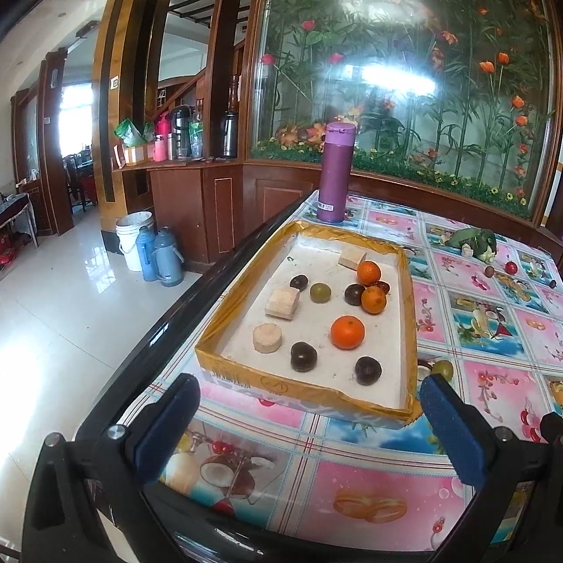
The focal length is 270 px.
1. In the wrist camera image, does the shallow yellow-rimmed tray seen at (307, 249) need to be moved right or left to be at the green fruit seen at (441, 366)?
right
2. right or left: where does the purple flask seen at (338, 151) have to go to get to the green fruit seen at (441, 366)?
right
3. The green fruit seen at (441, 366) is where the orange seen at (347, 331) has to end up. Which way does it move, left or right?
right
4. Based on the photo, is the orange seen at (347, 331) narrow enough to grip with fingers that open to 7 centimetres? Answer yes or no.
yes
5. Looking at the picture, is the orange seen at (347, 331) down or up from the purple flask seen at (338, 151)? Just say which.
down
